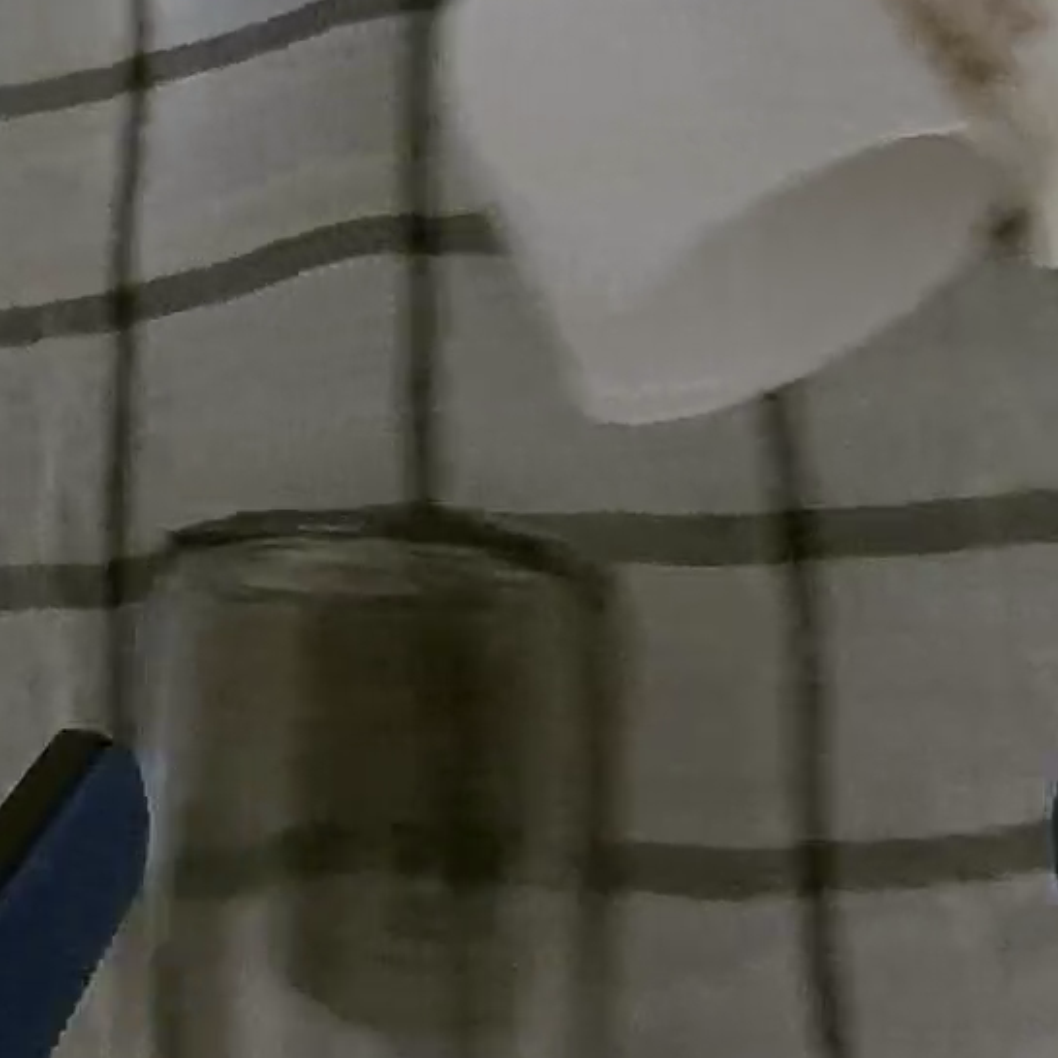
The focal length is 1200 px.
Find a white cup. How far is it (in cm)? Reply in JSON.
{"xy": [733, 173], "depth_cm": 13.4}
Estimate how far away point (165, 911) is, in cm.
18.5
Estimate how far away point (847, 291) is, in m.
0.17
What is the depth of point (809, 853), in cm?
17.3
